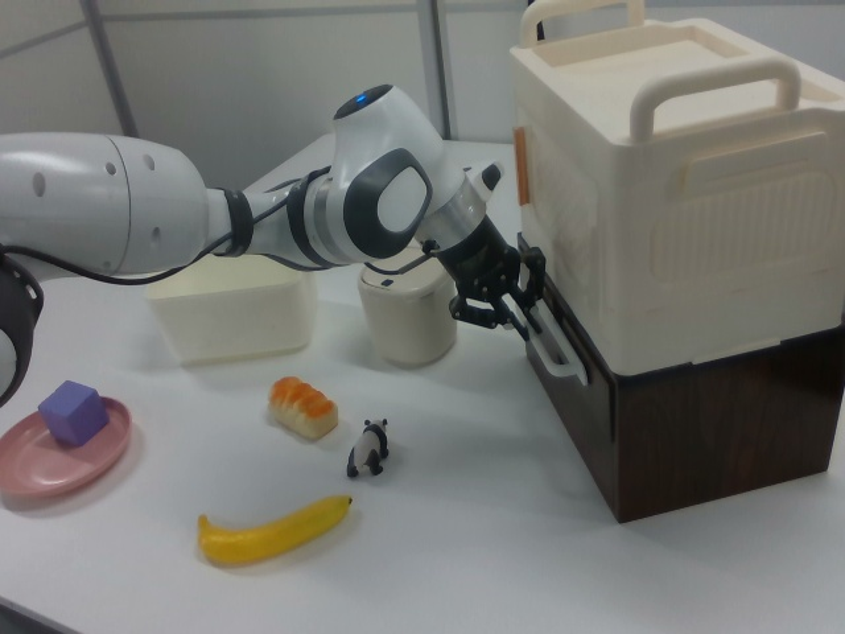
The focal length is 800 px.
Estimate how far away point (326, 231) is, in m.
0.771
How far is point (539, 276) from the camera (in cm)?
93.1
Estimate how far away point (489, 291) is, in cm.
92.3
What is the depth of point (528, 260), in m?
0.927
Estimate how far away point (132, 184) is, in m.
0.585
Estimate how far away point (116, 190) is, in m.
0.578
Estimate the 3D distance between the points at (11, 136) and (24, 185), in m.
0.048
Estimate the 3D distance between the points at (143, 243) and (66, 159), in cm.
7.8
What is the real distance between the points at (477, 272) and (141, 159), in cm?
40.3
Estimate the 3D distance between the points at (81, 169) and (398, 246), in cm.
30.6
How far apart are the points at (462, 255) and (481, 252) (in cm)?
2.1
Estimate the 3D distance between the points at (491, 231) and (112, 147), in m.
0.423
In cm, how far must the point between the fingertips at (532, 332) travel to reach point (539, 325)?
1.6
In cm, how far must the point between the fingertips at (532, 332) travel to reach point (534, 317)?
2.7
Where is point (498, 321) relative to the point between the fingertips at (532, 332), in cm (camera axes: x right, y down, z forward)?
-4.5, -1.3, -2.5
